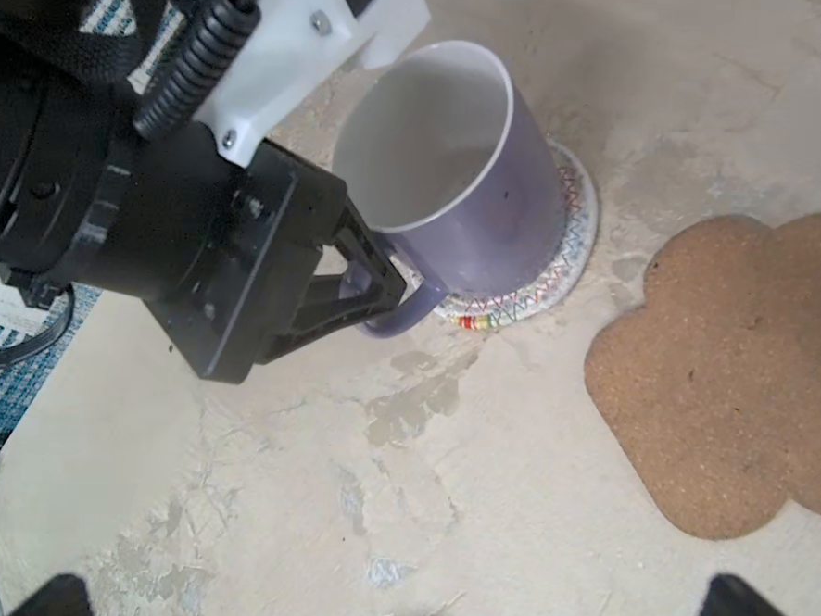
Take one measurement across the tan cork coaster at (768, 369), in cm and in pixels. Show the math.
Physical span ≈ 10.4 cm
Edge pixels: (752, 219), (797, 503)
Apparent span = √((797 - 752)² + (503 - 219)²) = 288 px
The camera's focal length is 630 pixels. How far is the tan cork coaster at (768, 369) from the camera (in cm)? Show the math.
Distance = focal length · physical span / apparent span = 630 · 10.4 / 288 = 22.8 cm
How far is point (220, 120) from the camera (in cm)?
19.4
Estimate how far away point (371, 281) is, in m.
0.262
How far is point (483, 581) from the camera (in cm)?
27.5
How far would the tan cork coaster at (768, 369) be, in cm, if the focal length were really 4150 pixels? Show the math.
Distance = focal length · physical span / apparent span = 4150 · 10.4 / 288 = 149.9 cm
